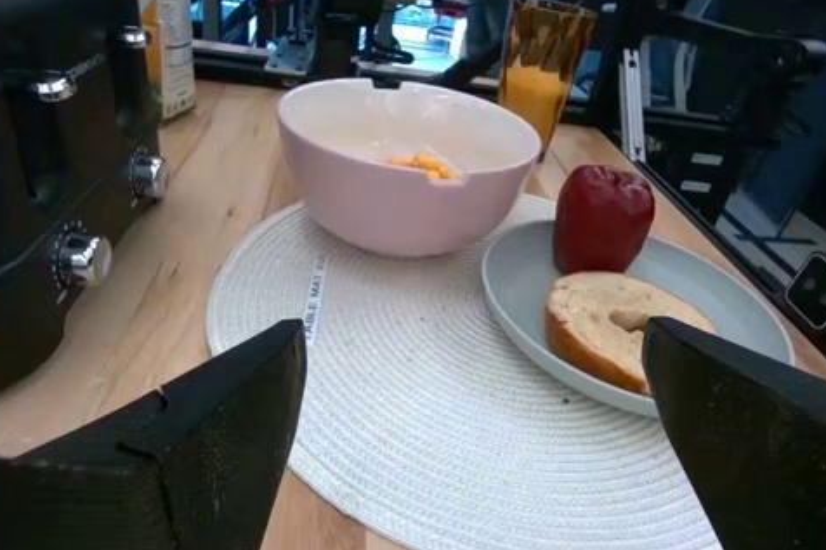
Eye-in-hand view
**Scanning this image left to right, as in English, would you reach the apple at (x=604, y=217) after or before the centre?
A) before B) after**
B)

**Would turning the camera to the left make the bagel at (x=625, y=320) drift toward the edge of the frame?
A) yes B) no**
A)

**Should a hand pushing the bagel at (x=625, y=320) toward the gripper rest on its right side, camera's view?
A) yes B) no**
A)

